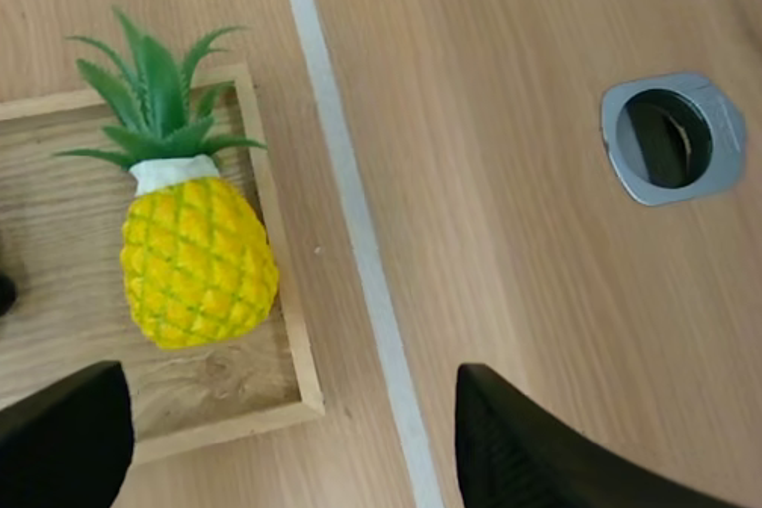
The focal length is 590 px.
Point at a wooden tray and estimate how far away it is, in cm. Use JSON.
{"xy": [58, 206], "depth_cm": 25.8}
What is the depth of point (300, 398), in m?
0.24
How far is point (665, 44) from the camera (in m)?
0.32
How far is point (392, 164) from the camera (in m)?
0.29
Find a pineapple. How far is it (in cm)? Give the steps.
Position in the image: (195, 256)
Opposite edges: (130, 21), (208, 341)
Apparent size = √((208 - 130)² + (341 - 21)²) = 329 px
True size ≈ 12.3 cm
Depth = focal length · true size / apparent size = 590 · 12.3 / 329 = 22.1 cm
